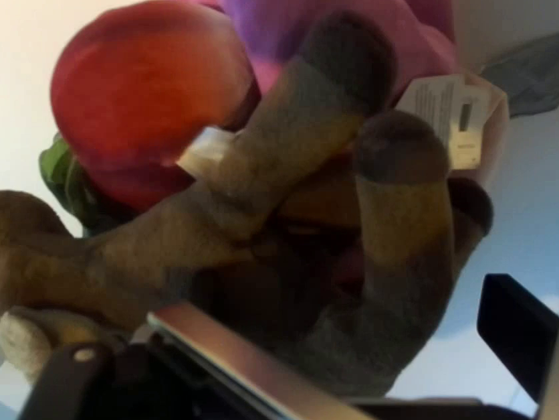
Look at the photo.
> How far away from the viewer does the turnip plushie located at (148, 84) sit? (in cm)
Approximately 15.1 cm.
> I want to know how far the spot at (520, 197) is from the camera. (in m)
That's 0.302 m.
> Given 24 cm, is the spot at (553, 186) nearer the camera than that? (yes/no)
no
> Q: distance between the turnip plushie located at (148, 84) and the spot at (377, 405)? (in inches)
Close to 4.4 in.
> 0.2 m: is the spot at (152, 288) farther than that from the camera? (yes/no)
no
